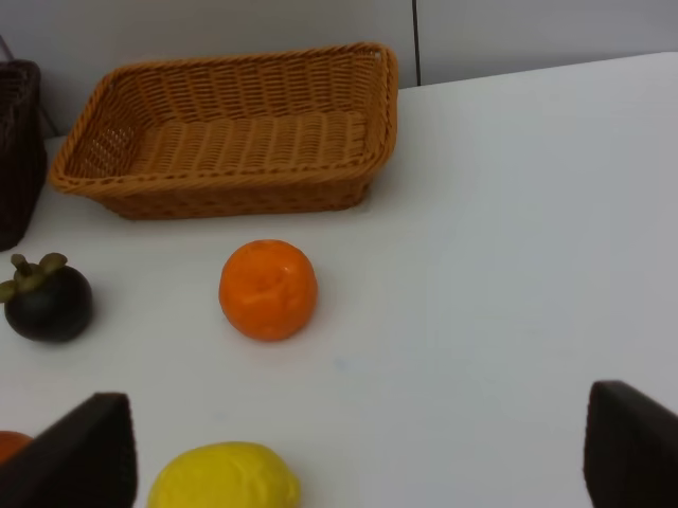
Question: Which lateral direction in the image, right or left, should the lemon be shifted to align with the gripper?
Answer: Right.

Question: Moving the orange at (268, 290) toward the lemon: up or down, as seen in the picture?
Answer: Down.

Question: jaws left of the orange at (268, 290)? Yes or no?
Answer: No.

